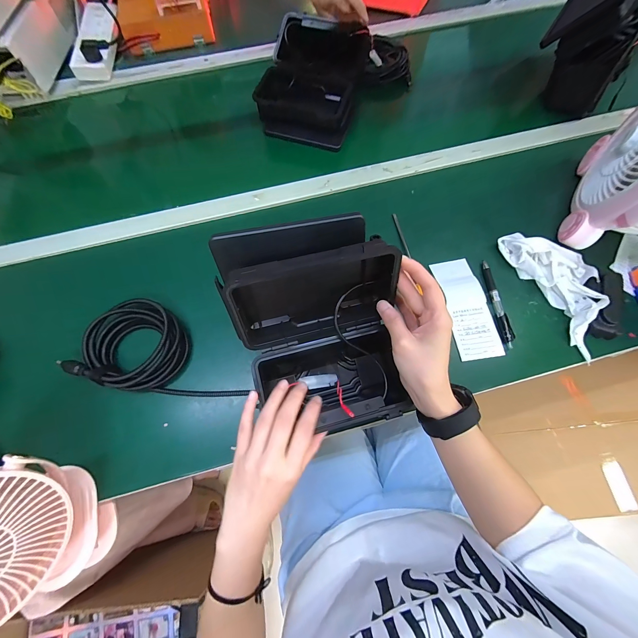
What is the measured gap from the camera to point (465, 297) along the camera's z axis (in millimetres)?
454

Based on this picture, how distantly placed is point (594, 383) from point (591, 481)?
0.26 meters

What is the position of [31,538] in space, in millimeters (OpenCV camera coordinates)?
(-295, 226, 294)

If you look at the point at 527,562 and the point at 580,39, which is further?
the point at 580,39

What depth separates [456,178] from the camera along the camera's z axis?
0.49 m

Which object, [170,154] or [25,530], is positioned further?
[170,154]

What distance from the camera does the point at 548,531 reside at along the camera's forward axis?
28.9 centimetres

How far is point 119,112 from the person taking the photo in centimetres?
77.3

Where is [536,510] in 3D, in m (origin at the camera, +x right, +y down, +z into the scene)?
(0.234, 0.206, 0.306)

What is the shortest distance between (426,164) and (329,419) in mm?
499

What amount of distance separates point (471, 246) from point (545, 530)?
38.9cm

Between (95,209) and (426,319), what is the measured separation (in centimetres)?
100.3

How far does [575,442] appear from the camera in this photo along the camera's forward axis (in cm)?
76.4

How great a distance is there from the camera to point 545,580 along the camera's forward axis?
260 millimetres

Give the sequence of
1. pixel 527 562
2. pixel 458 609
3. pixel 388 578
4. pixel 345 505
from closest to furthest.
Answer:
pixel 458 609 → pixel 527 562 → pixel 388 578 → pixel 345 505

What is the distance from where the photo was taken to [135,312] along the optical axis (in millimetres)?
433

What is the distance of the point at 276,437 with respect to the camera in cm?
28.5

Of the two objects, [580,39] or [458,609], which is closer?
[458,609]

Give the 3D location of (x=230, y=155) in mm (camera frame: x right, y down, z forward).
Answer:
(-318, -591, 1031)

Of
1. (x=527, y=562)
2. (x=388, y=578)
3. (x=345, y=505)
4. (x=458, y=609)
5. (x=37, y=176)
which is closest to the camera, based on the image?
(x=458, y=609)

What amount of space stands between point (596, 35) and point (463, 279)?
0.48 metres

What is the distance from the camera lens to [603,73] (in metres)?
0.54

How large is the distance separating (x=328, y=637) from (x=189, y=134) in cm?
120.2
